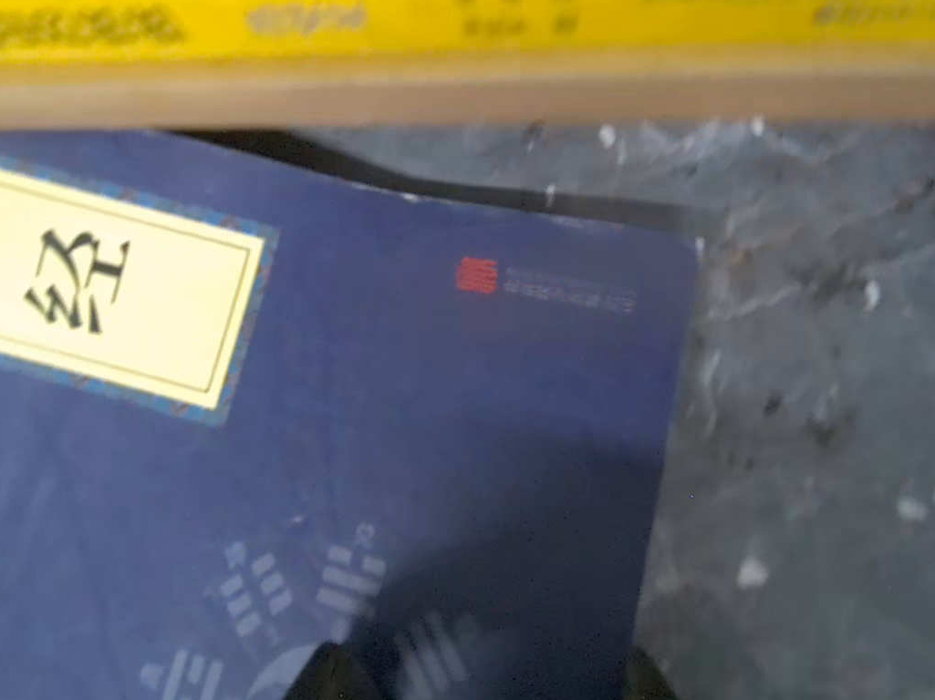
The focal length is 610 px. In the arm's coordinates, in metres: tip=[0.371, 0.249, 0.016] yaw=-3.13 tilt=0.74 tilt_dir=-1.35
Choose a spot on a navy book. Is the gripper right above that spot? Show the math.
Navy book: pixel (71, 534)
Going straight down, the gripper lands at: (473, 675)
Gap right in the image ≈ -0.070 m
Gap up in the image ≈ 0.020 m
Image right, in the arm's axes = (cos(yaw), sin(yaw)) = (cos(-3.13), sin(-3.13)) = (-1.000, -0.012)
Image up, in the arm's axes = (-sin(yaw), cos(yaw)) = (0.012, -1.000)
Move = gap right · image right + gap up · image up = -0.070 · (-1.000, -0.012) + 0.020 · (0.012, -1.000) = (0.070, -0.019) m
Goal = tip + move = (0.371, 0.249) + (0.070, -0.019) = (0.441, 0.230) m
Length of the move = √(0.070² + (-0.019)²) = 0.073 m
Lined up (within 0.02 m)? 0.073 ≥ 0.02, so no
